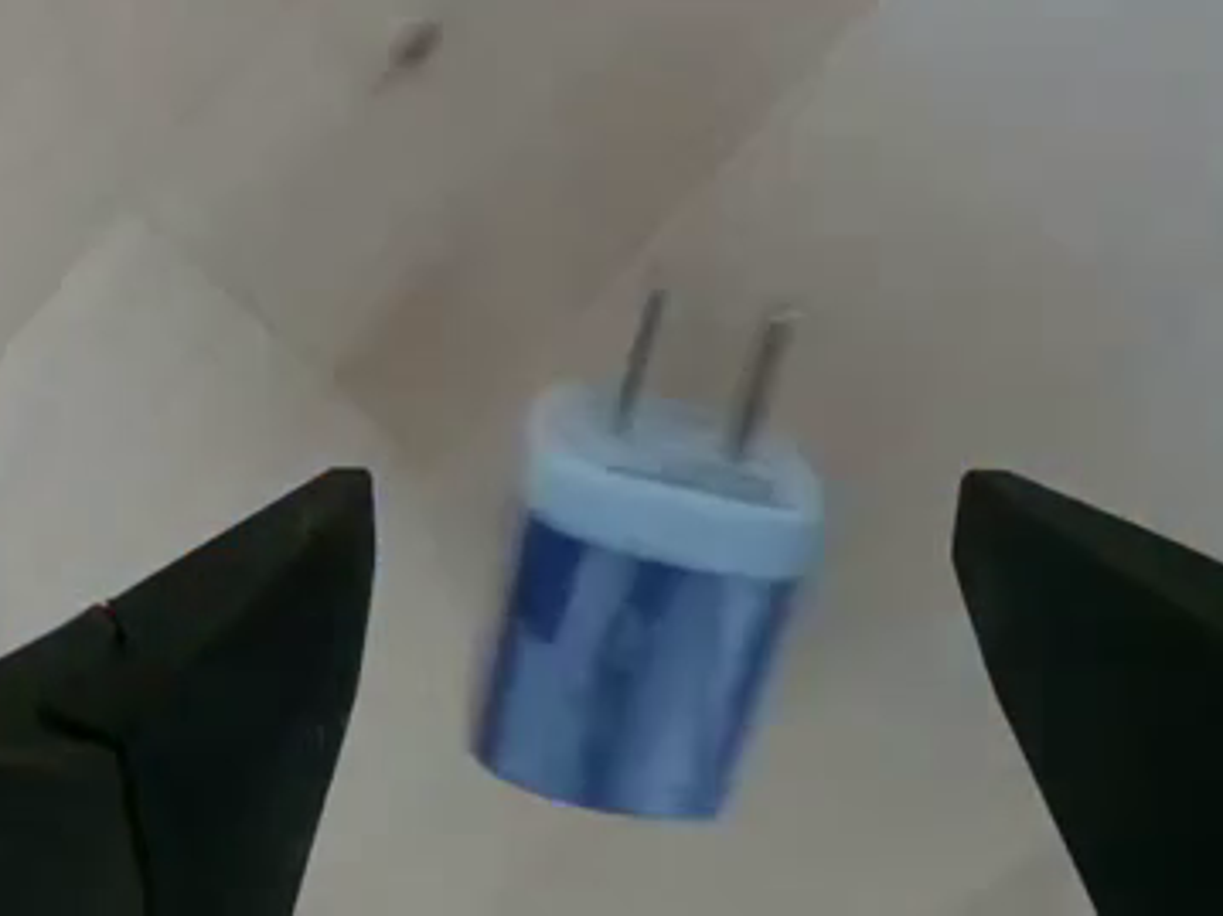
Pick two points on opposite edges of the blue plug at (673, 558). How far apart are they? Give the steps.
True span ≈ 2.7 cm
Edges: (520, 531), (801, 581)
Apparent span = √((801 - 520)² + (581 - 531)²) = 285 px
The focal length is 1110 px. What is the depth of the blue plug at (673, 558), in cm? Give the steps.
Distance from the camera = focal length × true span / apparent span = 1110 × 2.7 / 285 = 10.5 cm
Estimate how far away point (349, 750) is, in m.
0.14
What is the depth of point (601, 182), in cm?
11.9
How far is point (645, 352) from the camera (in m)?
0.12
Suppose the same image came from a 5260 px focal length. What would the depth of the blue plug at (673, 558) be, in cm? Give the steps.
Distance from the camera = focal length × true span / apparent span = 5260 × 2.7 / 285 = 49.8 cm
